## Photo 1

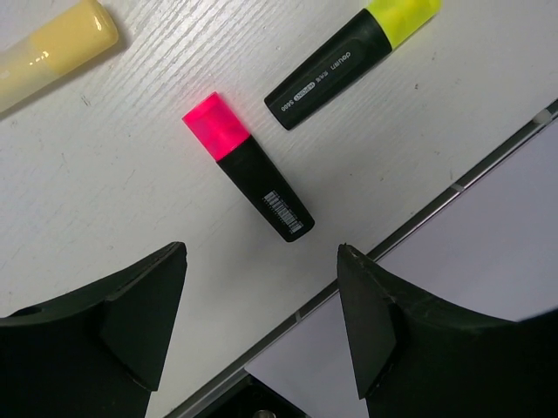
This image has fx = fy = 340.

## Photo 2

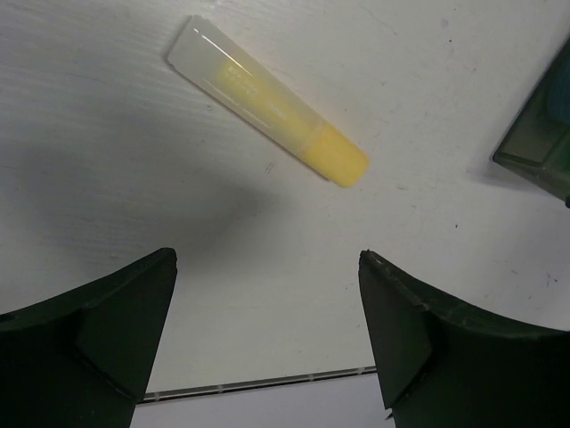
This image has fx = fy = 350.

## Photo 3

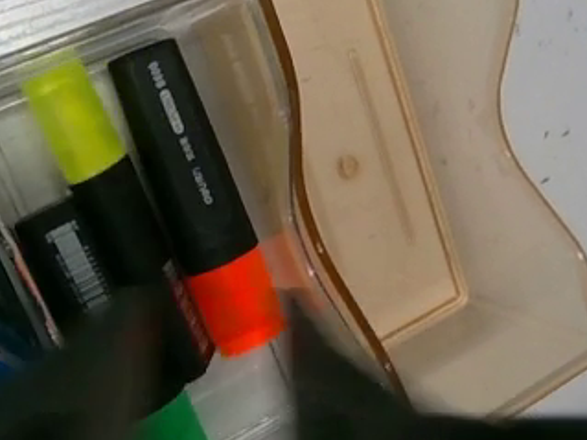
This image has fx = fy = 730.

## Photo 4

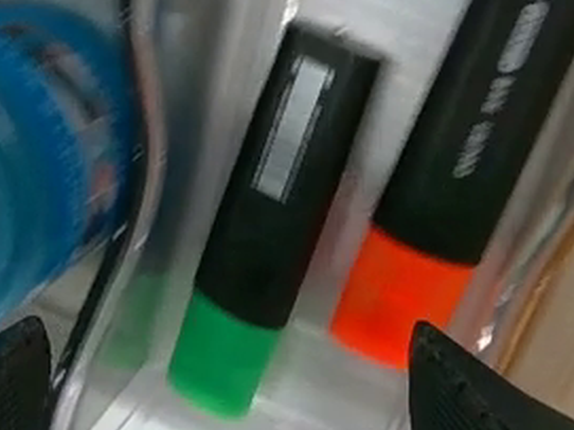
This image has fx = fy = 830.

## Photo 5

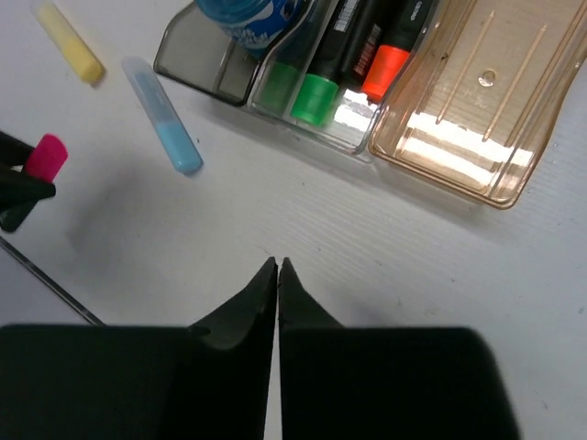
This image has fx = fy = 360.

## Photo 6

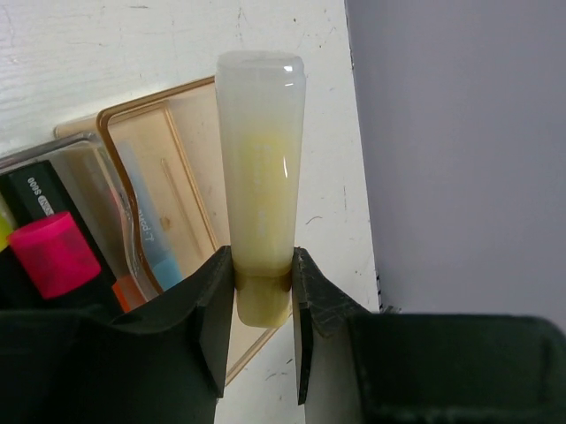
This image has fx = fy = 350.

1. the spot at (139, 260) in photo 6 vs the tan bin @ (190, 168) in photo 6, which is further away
The tan bin @ (190, 168) in photo 6
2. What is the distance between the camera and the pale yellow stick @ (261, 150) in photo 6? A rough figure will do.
105 millimetres
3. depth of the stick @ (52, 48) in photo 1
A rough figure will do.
179 millimetres
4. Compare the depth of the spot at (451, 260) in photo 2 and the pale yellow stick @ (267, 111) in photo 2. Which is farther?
The spot at (451, 260) in photo 2
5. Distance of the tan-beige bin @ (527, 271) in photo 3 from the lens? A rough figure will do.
314 millimetres
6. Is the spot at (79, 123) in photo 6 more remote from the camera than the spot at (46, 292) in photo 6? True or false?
True
